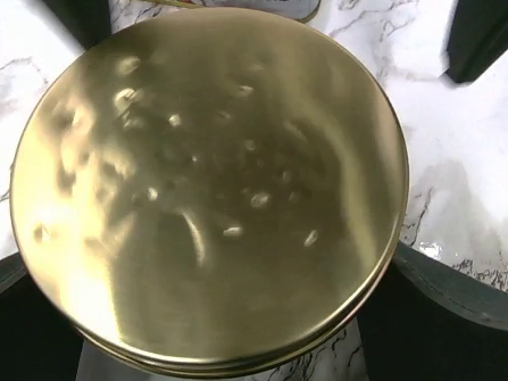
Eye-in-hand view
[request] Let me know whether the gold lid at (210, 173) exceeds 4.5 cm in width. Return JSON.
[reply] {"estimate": true}
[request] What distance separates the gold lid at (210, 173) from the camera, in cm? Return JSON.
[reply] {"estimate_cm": 8.9}
